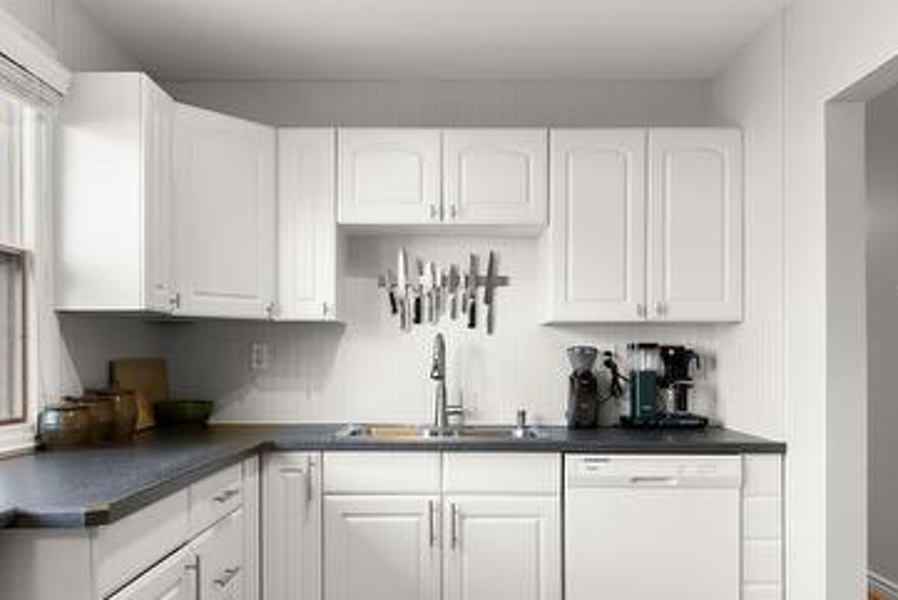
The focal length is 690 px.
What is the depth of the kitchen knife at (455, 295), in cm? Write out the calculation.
Opposite edges: (454, 264), (455, 320)
Real size parallel to the image plane ≈ 25.5 cm
Size in pixels = √((455 − 454)² + (320 − 264)²) = 56 px
Distance = focal length × real size / size in pixels = 690 × 25.5 / 56 = 314.2 cm
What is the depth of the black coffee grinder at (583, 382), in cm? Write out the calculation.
Opposite edges: (584, 345), (583, 429)
Real size parallel to the image plane ≈ 36.2 cm
Size in pixels = √((584 − 583)² + (429 − 345)²) = 84 px
Distance = focal length × real size / size in pixels = 690 × 36.2 / 84 = 297.4 cm
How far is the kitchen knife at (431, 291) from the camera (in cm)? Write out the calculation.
Opposite edges: (431, 261), (432, 322)
Real size parallel to the image plane ≈ 27.4 cm
Size in pixels = √((432 − 431)² + (322 − 261)²) = 61 px
Distance = focal length × real size / size in pixels = 690 × 27.4 / 61 = 309.9 cm
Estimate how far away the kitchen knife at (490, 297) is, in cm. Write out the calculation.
Opposite edges: (494, 250), (488, 335)
Real size parallel to the image plane ≈ 38.2 cm
Size in pixels = √((494 − 488)² + (335 − 250)²) = 85 px
Distance = focal length × real size / size in pixels = 690 × 38.2 / 85 = 310.1 cm
